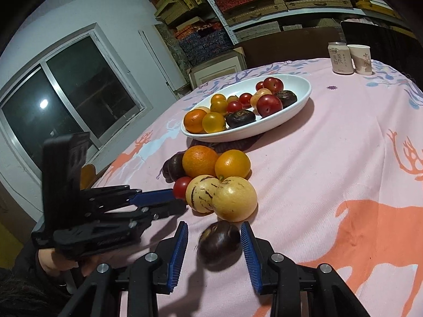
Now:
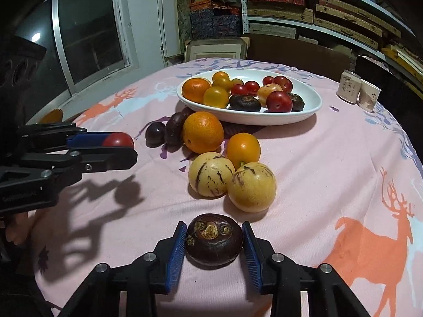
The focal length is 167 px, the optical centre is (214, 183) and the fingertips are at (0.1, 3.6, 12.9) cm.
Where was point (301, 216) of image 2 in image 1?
[300, 211]
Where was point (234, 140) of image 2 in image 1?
[219, 160]
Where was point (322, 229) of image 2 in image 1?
[322, 220]
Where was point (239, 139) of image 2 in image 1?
[223, 158]
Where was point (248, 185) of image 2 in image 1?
[222, 200]
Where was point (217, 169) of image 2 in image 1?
[204, 189]
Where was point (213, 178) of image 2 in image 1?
[203, 197]
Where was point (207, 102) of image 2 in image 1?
[207, 130]
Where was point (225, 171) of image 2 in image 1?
[211, 189]
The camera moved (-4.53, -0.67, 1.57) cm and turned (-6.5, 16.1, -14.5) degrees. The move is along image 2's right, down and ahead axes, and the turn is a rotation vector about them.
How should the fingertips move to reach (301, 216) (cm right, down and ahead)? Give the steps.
Match in image 1: (300, 211)
Lens distortion: noticeable, but triangulation still works here
Corrected for the turn = (300, 211) rotated by (6.5, -16.1, 14.5) degrees = (240, 203)
Shift in x = 240 - 301 = -61 px
Pixels from centre = 240 - 214 = 26 px
Depth = (focal length * move right - pixels from centre * move ahead) / shift = (167 * (-4.53) - 26 * 1.57) / (-61) = (-756.51 - 40.82) / (-61) = -797.33 / (-61) = 13.1 cm
Right of the camera: about 7.6 cm
Down from the camera: about 2.8 cm
From the fingertips = (right, down, depth) - fingertips = (7.6, 2.8, 13.1) - (0.1, 3.6, 12.9) = (7.5, -0.8, 0.2) cm
If I closed now, would that point be between the fingertips? no
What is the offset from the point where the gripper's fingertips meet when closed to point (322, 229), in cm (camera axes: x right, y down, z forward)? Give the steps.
Match in image 1: (322, 220)
Lens distortion: too large to triangulate
Depth: about 11.1 cm
Right of the camera: about 8.8 cm
Down from the camera: about 3.7 cm
From the fingertips = (right, down, depth) - fingertips = (8.8, 3.7, 11.1) - (0.1, 3.6, 12.9) = (8.7, 0.1, -1.8) cm
If I closed now, would that point be between the fingertips? no
